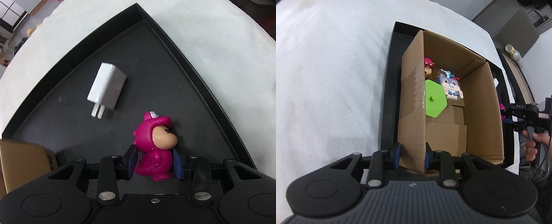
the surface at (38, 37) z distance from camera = 38.5 cm.
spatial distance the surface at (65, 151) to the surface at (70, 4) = 39.4 cm.
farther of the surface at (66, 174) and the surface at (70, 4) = The surface at (70, 4).
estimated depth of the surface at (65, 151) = 22.2 cm.
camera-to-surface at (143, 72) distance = 19.7 cm.
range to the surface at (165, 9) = 21.0 cm.
